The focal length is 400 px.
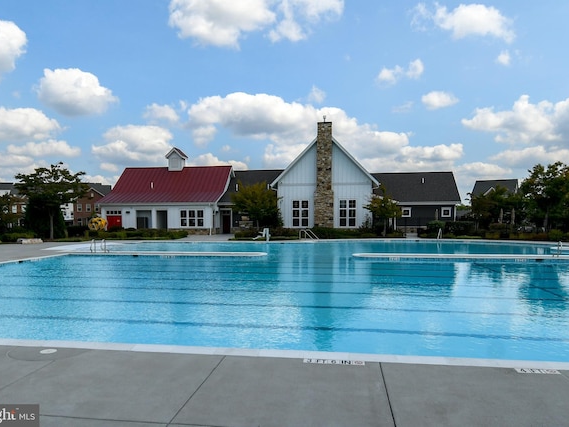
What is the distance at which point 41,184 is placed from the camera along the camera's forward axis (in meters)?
30.1

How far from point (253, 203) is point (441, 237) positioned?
1399 cm

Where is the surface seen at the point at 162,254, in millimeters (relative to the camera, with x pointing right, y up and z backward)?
(-5894, -1981, -19443)

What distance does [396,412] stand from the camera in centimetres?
343

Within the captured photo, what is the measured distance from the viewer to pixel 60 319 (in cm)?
854

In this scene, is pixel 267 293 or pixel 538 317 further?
pixel 267 293

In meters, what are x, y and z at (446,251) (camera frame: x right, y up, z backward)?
(8.70, -2.04, -21.40)

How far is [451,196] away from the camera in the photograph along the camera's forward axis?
1302 inches

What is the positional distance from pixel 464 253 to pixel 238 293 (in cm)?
1438

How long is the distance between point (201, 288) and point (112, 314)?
313cm

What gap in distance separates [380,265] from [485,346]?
31.4 ft

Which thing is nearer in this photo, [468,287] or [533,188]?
[468,287]

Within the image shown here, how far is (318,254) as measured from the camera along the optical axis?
66.4ft

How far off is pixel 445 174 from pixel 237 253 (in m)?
24.4

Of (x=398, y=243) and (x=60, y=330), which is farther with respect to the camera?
(x=398, y=243)

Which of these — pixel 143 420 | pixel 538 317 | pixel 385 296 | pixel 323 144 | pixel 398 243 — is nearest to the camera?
pixel 143 420

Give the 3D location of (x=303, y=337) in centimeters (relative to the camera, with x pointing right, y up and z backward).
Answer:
(34, -223, -721)

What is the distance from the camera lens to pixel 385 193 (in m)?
30.3

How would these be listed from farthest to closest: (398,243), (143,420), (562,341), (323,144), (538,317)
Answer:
(323,144)
(398,243)
(538,317)
(562,341)
(143,420)

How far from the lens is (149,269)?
50.6 ft

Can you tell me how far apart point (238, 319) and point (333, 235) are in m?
21.7

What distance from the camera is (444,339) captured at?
6.97 m

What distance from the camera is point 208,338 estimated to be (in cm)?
716
